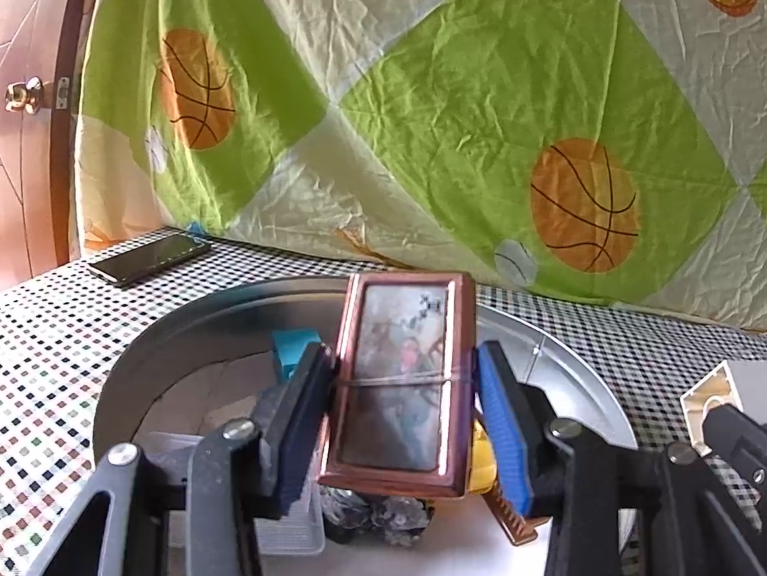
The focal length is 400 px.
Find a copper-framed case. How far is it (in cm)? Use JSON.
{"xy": [404, 383], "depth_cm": 11.2}
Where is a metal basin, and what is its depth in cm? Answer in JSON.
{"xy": [578, 379], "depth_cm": 22.9}
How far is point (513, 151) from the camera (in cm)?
43.7
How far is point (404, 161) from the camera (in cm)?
46.7
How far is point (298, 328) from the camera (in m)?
0.29
